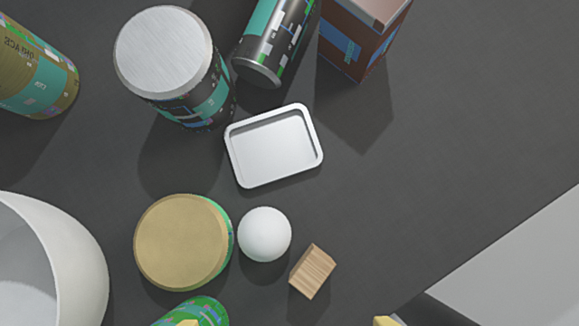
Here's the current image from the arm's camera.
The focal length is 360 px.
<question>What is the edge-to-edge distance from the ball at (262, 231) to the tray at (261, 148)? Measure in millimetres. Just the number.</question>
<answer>22</answer>
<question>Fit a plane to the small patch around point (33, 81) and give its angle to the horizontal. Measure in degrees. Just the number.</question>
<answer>90</answer>
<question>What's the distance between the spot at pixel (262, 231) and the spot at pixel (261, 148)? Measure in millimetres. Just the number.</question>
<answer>90</answer>
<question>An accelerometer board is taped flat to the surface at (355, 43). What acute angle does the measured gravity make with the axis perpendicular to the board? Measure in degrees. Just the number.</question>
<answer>90</answer>
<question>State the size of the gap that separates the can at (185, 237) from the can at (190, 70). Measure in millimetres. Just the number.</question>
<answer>62</answer>
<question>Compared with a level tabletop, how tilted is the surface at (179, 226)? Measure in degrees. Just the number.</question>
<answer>0</answer>
